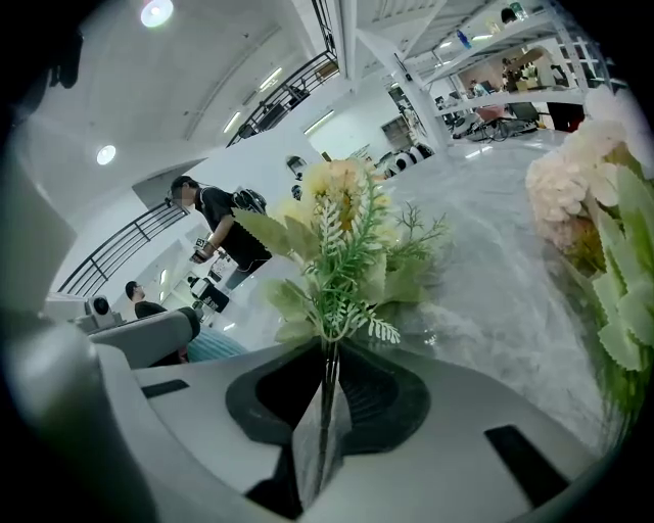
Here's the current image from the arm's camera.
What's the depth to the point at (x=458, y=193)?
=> 0.6ft
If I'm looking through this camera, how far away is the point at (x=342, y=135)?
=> 13.7ft
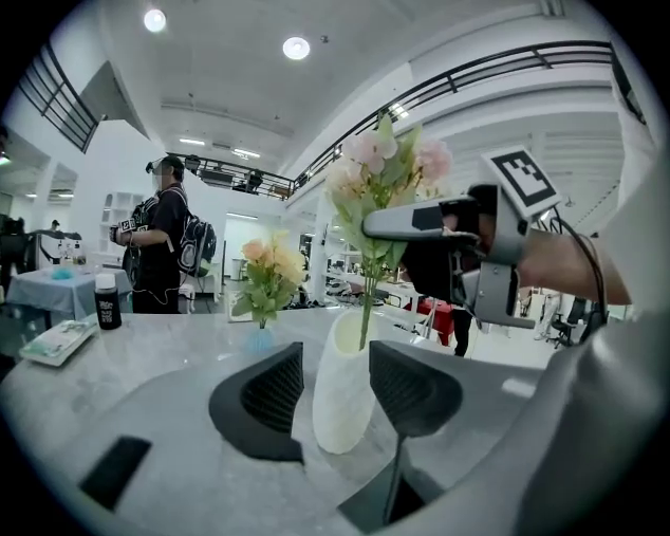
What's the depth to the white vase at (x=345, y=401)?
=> 0.5ft
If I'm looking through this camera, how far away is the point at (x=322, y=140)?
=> 14.5ft
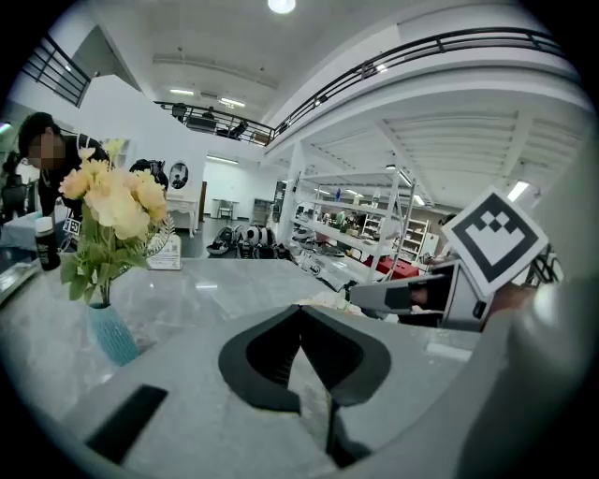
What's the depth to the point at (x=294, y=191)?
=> 9.2ft
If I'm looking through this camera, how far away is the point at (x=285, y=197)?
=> 9.4ft
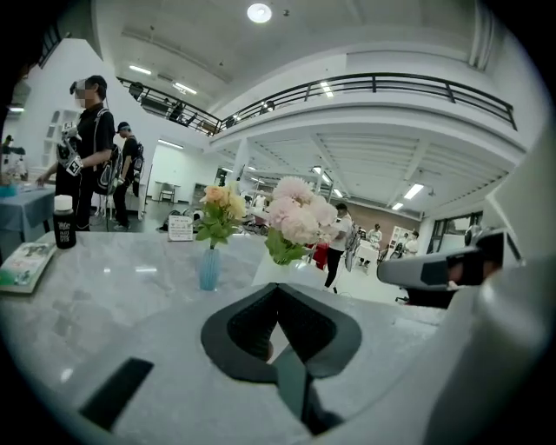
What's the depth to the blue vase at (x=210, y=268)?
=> 1.0ft
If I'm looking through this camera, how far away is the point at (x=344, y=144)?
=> 8.0ft
